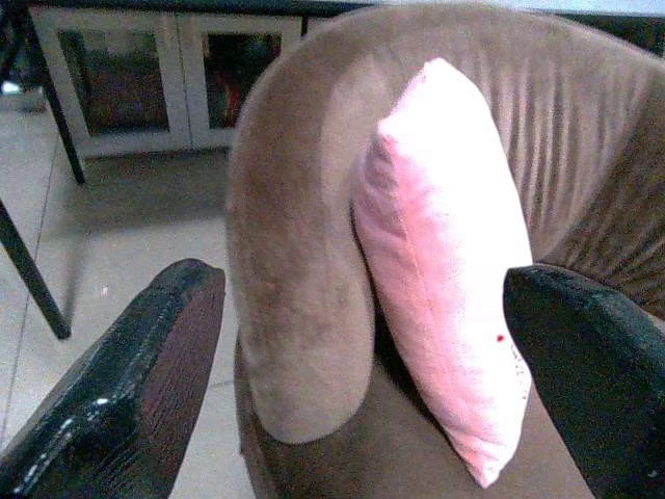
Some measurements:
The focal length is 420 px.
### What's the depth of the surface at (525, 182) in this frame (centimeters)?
Roughly 58.1 cm

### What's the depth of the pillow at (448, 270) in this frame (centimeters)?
Roughly 32.5 cm

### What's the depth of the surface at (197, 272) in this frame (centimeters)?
Roughly 8.7 cm

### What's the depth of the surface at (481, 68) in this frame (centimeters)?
Roughly 54.3 cm

